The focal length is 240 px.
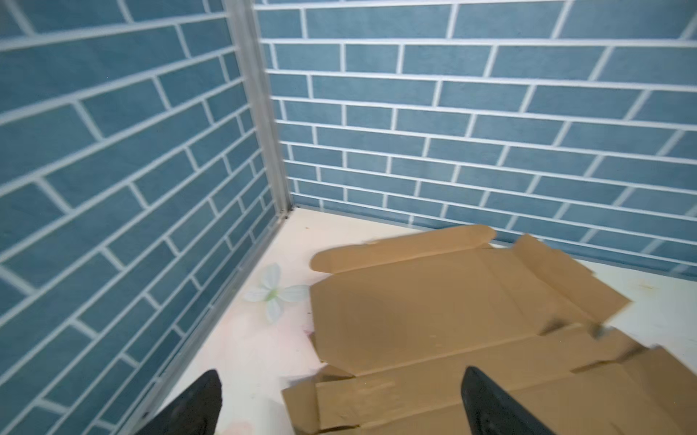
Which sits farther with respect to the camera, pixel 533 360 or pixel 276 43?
pixel 276 43

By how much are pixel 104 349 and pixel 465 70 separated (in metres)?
0.583

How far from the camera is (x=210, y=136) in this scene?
0.382 meters

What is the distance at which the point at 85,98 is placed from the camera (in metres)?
0.232

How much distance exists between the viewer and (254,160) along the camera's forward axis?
1.643 ft

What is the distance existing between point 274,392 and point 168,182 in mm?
296

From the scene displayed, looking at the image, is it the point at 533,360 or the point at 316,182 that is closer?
the point at 533,360

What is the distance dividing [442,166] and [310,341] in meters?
0.366

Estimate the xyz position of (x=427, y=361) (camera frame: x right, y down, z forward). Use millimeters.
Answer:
(120, 157, 331)

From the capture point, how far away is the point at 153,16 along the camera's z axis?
0.914ft

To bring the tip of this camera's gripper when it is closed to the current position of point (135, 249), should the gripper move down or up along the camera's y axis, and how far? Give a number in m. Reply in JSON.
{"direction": "up", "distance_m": 0.038}

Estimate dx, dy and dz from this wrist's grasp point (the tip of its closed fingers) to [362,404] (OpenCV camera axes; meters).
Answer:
(0.030, 0.141, 0.208)

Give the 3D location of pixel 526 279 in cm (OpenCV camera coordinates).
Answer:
(31.9, 6.6, 41.4)

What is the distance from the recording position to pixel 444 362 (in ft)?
1.080

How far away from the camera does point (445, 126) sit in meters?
0.408

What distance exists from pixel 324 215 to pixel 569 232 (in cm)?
47.8

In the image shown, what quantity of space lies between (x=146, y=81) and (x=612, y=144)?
0.624 meters

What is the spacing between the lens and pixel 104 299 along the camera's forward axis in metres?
0.278

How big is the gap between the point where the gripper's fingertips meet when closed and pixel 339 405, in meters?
0.252

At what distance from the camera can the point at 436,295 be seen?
1.313 ft

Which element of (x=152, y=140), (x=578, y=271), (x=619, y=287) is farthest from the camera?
(x=619, y=287)

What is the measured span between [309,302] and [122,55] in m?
0.365

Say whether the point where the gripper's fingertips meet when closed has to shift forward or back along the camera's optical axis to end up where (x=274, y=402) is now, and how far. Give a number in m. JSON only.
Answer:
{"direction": "forward", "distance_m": 0.214}

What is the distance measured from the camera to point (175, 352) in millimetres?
394

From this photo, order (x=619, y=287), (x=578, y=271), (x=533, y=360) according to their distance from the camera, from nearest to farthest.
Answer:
(x=533, y=360), (x=578, y=271), (x=619, y=287)

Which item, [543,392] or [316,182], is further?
[316,182]

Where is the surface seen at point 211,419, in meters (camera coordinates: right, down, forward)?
(-0.044, 0.058, 0.084)
